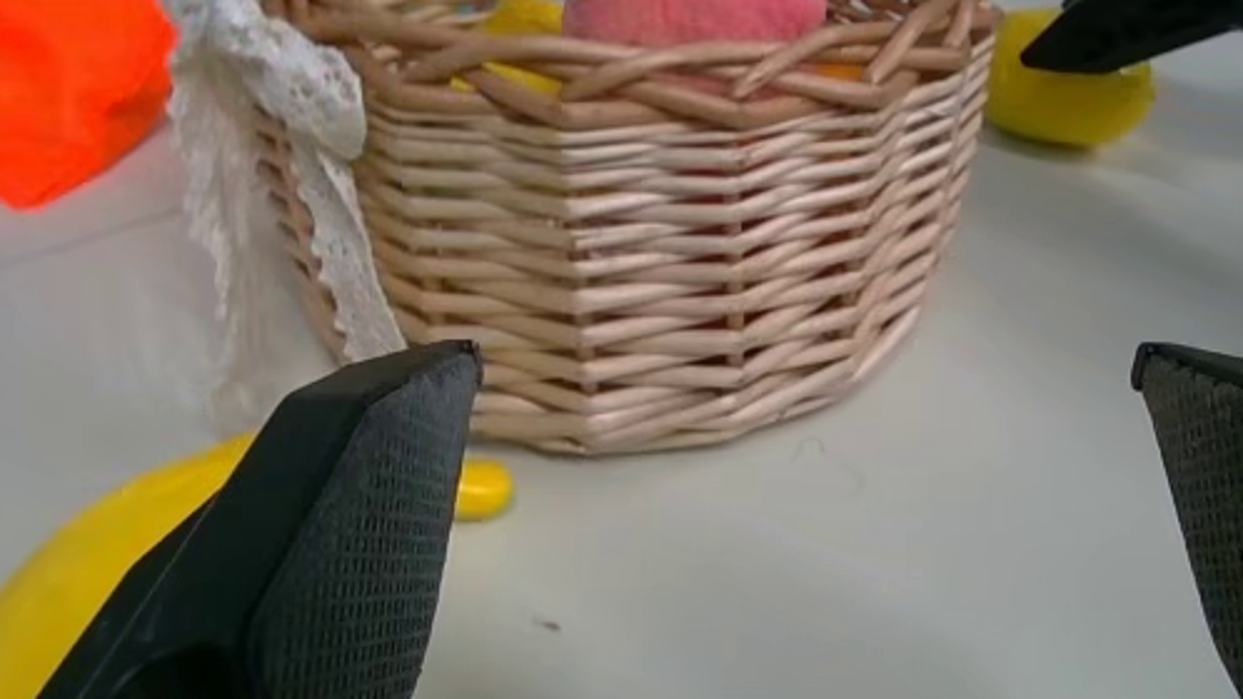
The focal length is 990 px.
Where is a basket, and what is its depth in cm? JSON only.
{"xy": [685, 245], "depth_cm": 21.2}
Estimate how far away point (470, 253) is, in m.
0.212
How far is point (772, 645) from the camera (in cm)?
19.5
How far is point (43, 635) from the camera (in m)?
0.157
